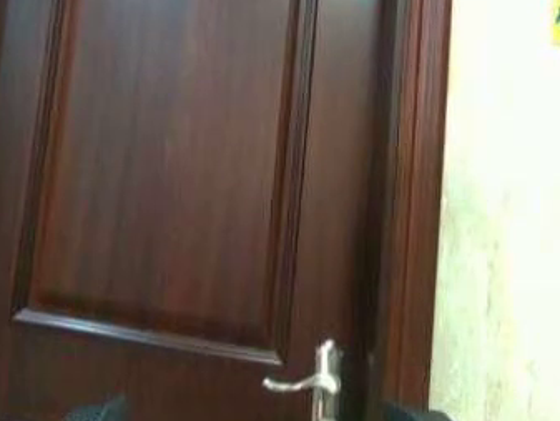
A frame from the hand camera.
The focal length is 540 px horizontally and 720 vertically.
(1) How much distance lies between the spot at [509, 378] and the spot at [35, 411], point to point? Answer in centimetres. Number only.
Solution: 70.9
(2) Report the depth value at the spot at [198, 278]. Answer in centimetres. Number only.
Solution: 87.5
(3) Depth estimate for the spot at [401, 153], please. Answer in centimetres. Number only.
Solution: 82.5
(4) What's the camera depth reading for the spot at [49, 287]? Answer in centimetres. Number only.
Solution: 84.2
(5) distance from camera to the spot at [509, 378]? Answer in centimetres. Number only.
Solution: 80.3
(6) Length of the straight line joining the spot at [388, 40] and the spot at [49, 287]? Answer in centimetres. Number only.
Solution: 62.5
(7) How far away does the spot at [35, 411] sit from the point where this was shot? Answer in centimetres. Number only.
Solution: 81.3
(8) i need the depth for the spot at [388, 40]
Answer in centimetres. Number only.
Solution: 91.5
